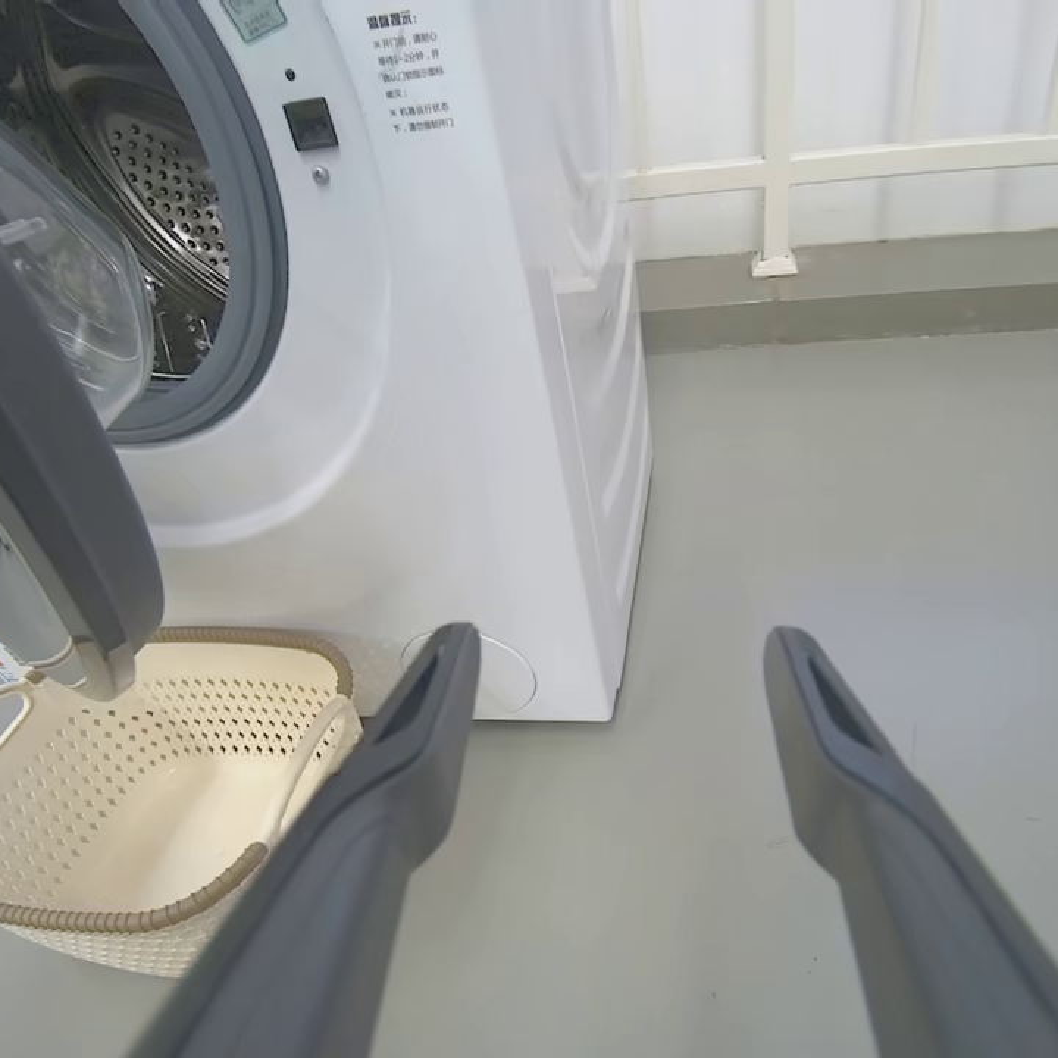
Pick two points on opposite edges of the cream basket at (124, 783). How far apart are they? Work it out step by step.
True span ≈ 23.2 cm
Edge pixels: (62, 952), (182, 629)
Span in pixels = √((182 − 62)² + (952 − 629)²) = 345 px
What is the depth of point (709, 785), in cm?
52.8
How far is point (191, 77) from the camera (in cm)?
32.4
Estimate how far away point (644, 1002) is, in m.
0.415
